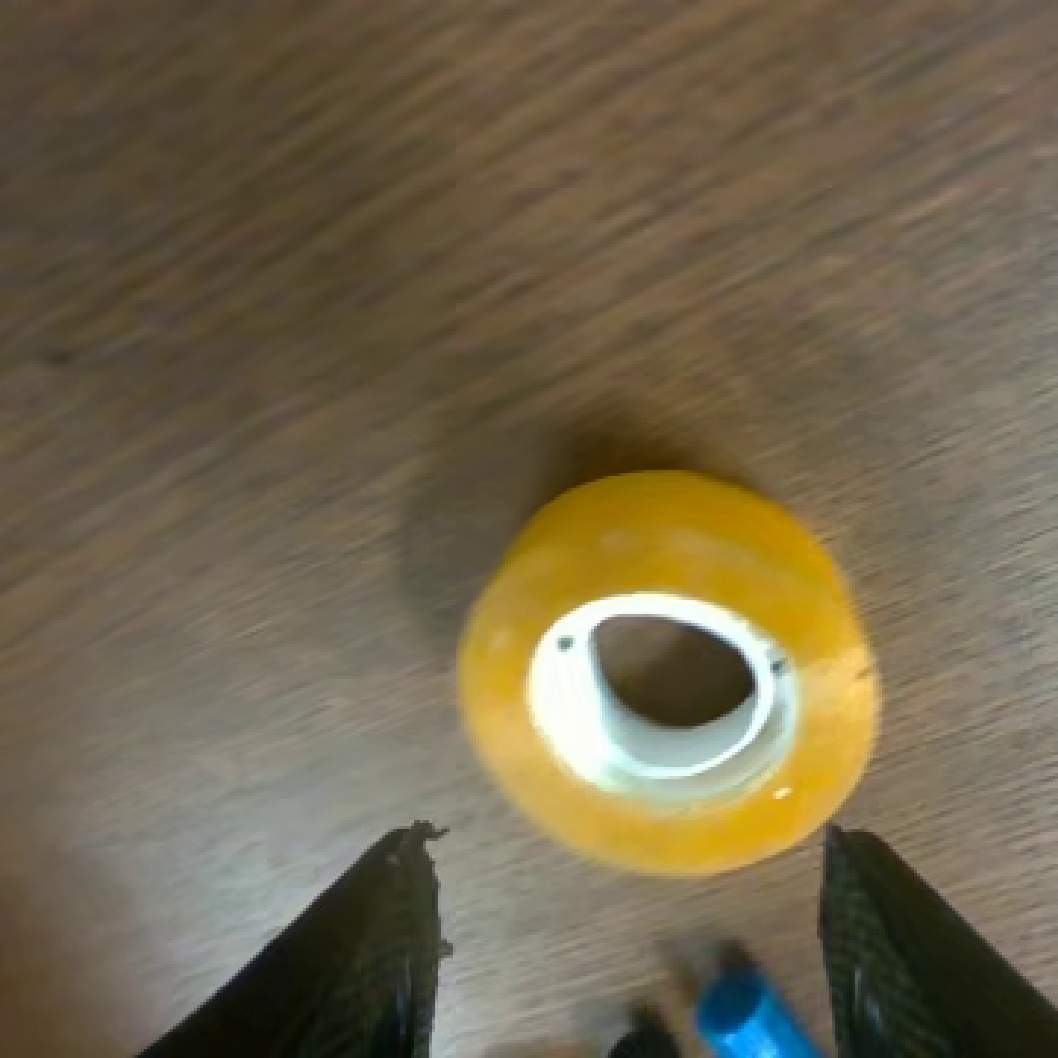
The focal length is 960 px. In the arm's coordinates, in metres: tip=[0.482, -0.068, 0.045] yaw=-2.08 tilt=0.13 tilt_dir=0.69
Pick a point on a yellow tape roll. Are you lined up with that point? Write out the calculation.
Yellow tape roll: pixel (653, 545)
Going straight down, the gripper lands at: (680, 622)
Gap right in the image ≈ -0.002 m
Gap up in the image ≈ 0.020 m
Image right, in the arm's axes = (cos(yaw), sin(yaw)) = (cos(-2.08), sin(-2.08)) = (-0.487, -0.873)
Image up, in the arm's axes = (-sin(yaw), cos(yaw)) = (0.873, -0.487)
Move = gap right × image right + gap up × image up = -0.002 × (-0.487, -0.873) + 0.020 × (0.873, -0.487) = (0.018, -0.008) m
Target = tip + move = (0.482, -0.068) + (0.018, -0.008) = (0.500, -0.076) m
Length of the move = √(0.018² + (-0.008)²) = 0.01970 m
Lined up (within 0.02 m)? 0.01970 < 0.02, so yes
